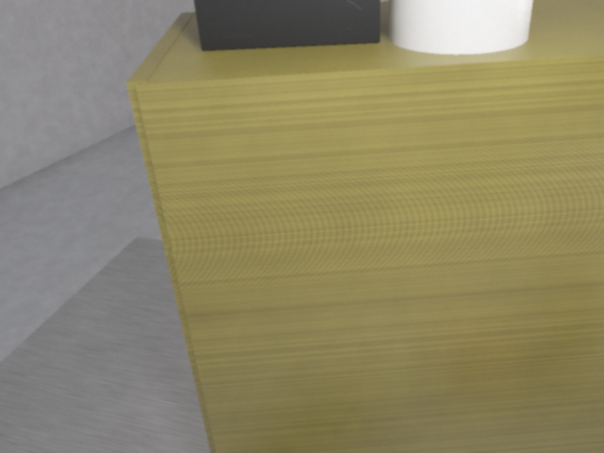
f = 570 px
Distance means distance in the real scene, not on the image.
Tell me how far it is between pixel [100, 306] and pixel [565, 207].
The distance is about 633mm.
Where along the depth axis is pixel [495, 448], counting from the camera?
Approximately 417mm.
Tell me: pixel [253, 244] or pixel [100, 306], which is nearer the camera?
Pixel [253, 244] is the nearer one.
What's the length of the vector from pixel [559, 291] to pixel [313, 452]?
The distance is about 204mm.
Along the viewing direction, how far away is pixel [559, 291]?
Around 343mm.
